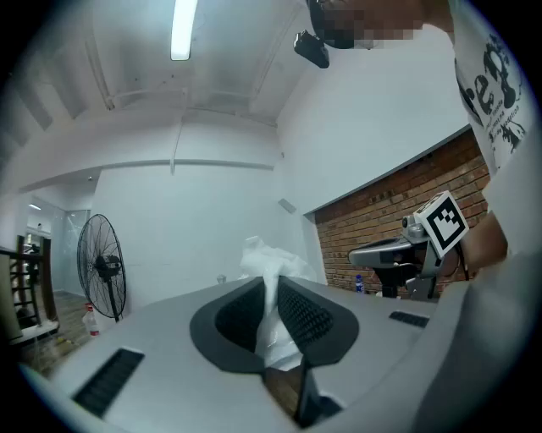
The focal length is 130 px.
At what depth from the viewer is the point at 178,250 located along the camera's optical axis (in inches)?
43.89

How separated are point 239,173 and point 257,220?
0.669m

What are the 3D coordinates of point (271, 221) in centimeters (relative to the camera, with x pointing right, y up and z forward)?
(1.6, -7.0, 159.0)

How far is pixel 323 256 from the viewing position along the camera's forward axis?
59.07 inches

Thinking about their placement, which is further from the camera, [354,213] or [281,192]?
[281,192]

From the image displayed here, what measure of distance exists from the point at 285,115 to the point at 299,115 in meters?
0.455

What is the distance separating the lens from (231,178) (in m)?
1.559

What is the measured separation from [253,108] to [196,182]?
1.686 meters

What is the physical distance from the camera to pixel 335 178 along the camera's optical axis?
3.763 feet

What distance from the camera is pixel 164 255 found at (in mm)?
1045

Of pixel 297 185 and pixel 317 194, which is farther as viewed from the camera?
pixel 297 185

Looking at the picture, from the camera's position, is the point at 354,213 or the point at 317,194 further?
the point at 317,194

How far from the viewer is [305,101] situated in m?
1.419

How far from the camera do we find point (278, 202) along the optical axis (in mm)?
1707

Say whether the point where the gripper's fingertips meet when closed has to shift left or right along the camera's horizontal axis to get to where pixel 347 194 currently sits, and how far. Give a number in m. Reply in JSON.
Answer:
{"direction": "right", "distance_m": 0.703}

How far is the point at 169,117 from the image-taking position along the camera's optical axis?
1424 mm

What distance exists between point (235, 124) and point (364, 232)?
7.626ft

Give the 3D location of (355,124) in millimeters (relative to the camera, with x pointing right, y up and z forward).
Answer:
(759, 814, 873)

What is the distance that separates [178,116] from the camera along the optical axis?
58.62 inches

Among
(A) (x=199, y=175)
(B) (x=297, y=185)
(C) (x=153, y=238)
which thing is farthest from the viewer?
(B) (x=297, y=185)

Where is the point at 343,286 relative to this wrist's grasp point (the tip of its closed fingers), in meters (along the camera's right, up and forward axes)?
(0.787, -0.717, 1.064)

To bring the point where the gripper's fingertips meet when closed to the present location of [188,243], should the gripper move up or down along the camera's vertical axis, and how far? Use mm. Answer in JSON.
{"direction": "down", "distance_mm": 232}

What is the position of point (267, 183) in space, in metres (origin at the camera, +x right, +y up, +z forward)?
(-0.041, 0.452, 1.739)

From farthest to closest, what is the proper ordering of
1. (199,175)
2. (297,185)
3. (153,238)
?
1. (297,185)
2. (199,175)
3. (153,238)

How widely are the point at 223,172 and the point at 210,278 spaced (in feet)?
4.164

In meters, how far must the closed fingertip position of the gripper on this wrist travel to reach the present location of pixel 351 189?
1.166

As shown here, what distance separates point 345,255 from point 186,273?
1.635 m
